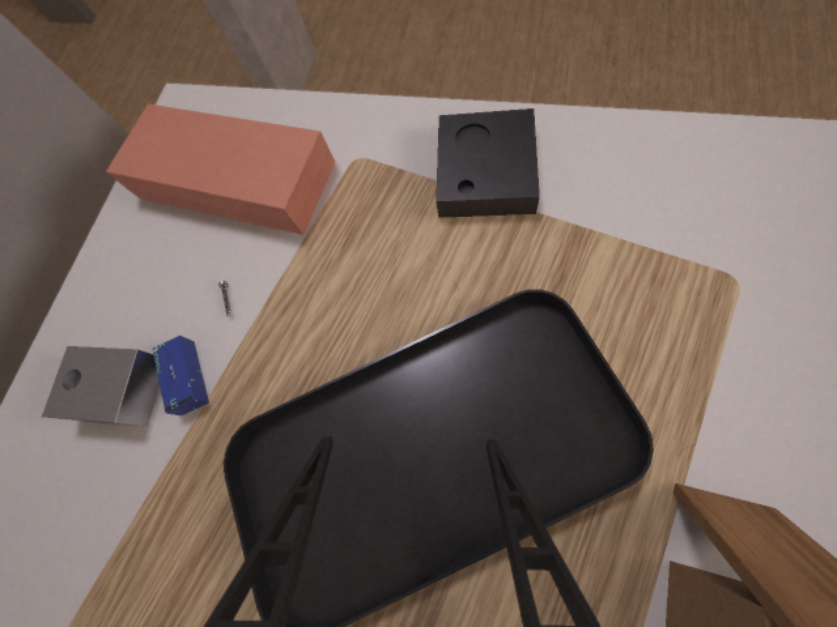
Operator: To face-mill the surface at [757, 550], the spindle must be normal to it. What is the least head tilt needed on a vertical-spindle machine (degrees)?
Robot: 67
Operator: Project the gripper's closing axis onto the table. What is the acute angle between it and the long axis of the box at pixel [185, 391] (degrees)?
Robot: 65
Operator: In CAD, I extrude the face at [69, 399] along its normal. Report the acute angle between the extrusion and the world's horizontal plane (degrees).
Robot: 90
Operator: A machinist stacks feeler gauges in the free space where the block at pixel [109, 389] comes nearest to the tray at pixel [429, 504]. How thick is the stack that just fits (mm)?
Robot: 81
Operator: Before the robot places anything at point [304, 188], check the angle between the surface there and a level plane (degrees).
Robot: 90
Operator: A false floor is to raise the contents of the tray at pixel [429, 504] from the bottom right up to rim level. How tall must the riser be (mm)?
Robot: 17
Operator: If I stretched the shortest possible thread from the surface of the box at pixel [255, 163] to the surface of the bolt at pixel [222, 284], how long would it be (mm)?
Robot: 59
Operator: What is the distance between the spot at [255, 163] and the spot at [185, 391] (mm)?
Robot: 189
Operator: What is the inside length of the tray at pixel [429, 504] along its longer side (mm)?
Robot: 261
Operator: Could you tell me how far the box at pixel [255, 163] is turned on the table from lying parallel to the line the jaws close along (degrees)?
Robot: 16
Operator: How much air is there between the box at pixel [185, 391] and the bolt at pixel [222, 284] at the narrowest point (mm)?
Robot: 33
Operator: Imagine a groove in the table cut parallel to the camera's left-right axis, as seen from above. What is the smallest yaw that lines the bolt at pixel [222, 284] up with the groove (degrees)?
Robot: 71
